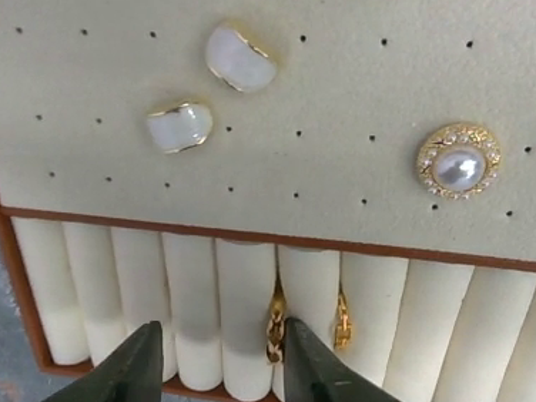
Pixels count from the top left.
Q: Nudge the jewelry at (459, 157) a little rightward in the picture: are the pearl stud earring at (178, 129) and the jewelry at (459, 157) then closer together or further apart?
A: further apart
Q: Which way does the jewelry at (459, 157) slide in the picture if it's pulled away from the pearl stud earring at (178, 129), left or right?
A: right
